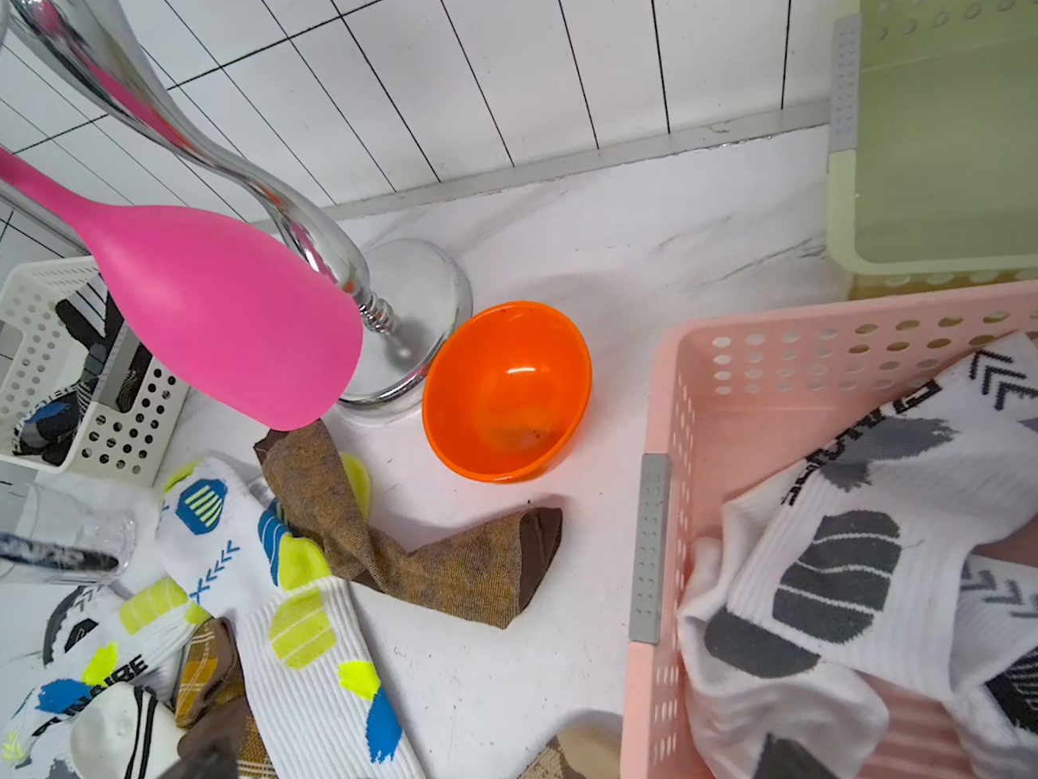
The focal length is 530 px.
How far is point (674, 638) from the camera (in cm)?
26.5
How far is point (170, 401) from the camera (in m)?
0.533
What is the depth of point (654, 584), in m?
0.231
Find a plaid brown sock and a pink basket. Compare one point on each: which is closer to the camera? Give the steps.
Plaid brown sock: at (211, 711), depth ≈ 36.7 cm
Pink basket: at (761, 383), depth ≈ 28.9 cm
Depths: 28.9 < 36.7
Closer: pink basket
